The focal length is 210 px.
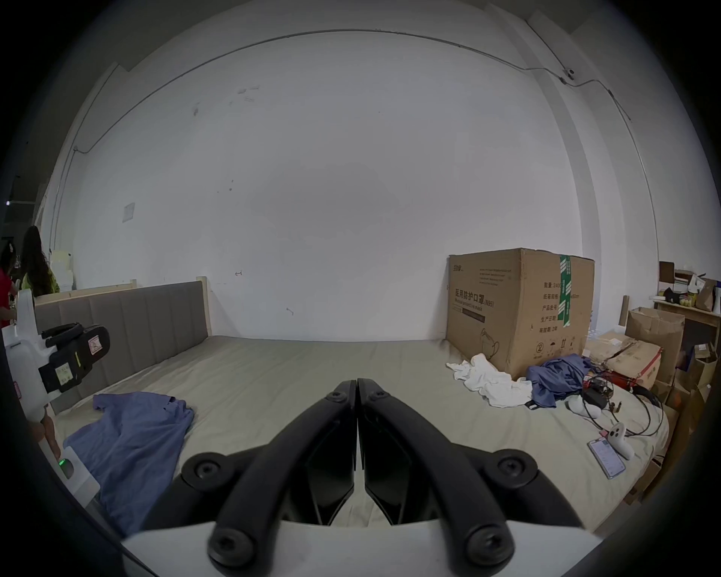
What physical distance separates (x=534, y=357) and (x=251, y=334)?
1452 millimetres

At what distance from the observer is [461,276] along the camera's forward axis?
39.98 inches

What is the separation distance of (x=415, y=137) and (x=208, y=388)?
163.5cm

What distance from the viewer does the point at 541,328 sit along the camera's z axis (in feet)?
1.905

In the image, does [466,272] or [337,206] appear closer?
[466,272]

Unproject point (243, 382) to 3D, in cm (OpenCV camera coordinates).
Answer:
(-42.9, 34.1, 65.9)

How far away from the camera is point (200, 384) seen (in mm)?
586

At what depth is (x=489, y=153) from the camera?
3.547ft

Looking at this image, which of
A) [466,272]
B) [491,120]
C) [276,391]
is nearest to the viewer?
[276,391]

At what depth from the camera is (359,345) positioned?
1.114 m

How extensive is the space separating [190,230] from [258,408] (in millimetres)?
1298

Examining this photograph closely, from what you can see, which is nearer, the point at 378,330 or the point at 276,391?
the point at 276,391

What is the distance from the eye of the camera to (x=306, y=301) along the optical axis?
1181mm

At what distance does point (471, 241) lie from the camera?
1152 mm

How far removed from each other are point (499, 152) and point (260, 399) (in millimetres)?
1890

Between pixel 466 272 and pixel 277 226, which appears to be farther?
pixel 277 226

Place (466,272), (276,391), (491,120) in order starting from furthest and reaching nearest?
(491,120), (466,272), (276,391)

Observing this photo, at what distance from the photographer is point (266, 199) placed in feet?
3.673

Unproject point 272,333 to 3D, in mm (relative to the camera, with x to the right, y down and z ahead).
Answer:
(-527, 264, 1199)

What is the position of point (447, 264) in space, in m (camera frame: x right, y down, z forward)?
(0.502, -0.141, 1.166)

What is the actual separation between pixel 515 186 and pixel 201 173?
2.172 m

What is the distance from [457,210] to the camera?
1.132m

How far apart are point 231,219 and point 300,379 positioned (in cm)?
103.4
